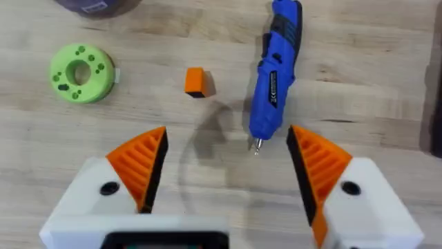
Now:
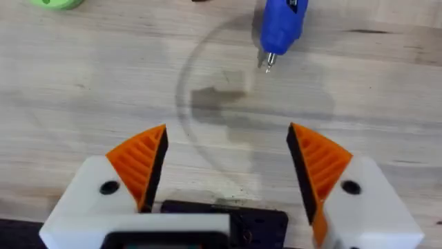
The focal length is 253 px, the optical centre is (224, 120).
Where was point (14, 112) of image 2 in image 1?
[23, 190]
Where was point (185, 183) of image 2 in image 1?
out of view
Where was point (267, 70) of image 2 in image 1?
[256, 153]
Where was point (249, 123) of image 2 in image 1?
[242, 200]
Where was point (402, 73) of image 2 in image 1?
[372, 155]
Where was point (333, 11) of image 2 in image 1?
[307, 105]
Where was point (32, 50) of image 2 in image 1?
[53, 135]
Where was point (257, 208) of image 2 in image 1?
out of view
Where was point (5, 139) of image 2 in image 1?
[7, 217]
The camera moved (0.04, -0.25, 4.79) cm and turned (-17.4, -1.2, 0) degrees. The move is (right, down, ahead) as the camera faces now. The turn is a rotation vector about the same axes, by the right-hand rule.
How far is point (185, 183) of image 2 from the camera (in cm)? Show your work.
Match in image 1: out of view, so can't triangulate
Estimated depth ~ 39.3 cm
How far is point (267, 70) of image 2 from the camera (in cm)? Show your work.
Match in image 1: (256, 153)
Lens distortion: small
With the camera's turn undone = (256, 153) rotated by (17.4, 1.2, 0) degrees = (262, 76)
Parallax in y = 76 - 70 = 6 px, too small to triangulate
Estimated depth ~ 33.4 cm
